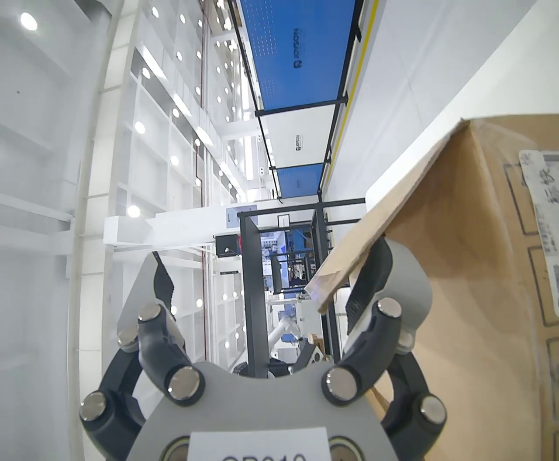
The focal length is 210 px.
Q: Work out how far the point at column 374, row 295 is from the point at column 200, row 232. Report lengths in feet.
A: 12.1
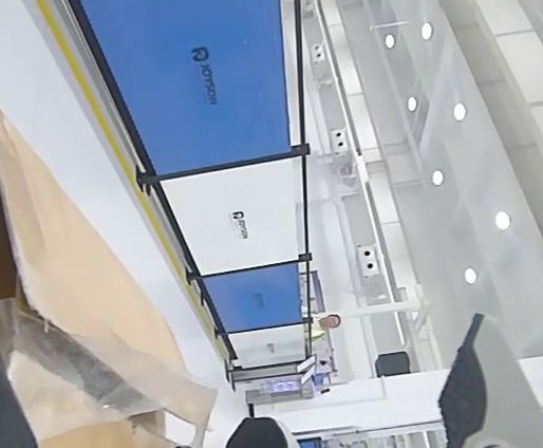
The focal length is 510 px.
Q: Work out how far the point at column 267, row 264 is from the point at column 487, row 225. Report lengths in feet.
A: 10.9
